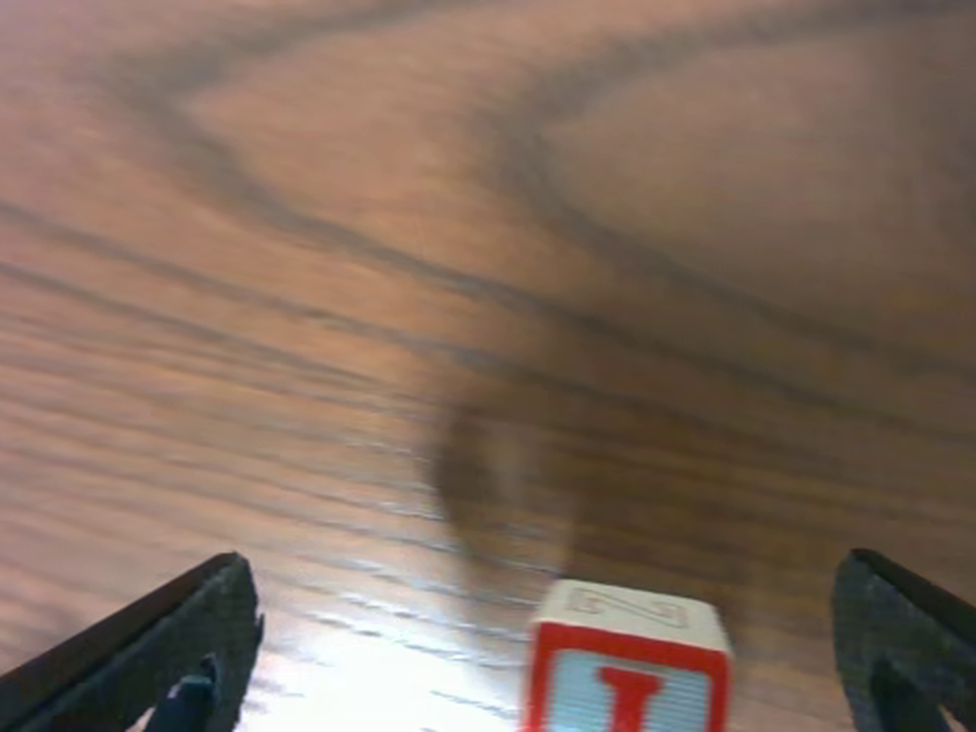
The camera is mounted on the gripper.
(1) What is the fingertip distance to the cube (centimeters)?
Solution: 1.6 cm
